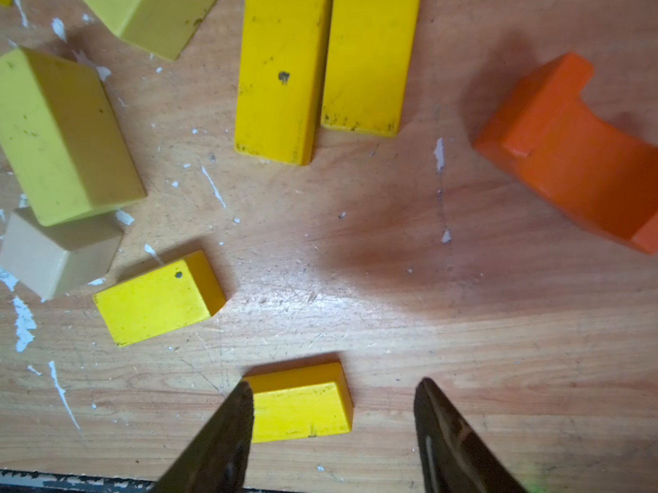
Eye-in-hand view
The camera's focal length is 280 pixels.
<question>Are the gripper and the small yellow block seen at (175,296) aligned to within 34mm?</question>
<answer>no</answer>
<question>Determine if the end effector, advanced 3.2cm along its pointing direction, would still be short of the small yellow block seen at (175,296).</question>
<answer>yes</answer>
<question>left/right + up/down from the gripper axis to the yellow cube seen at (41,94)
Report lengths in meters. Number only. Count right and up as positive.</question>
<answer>-0.114, 0.085</answer>
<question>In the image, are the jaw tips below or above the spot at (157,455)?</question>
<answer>above</answer>
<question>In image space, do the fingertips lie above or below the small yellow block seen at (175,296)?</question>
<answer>below</answer>
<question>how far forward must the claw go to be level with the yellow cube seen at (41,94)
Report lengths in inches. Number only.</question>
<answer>2.2</answer>
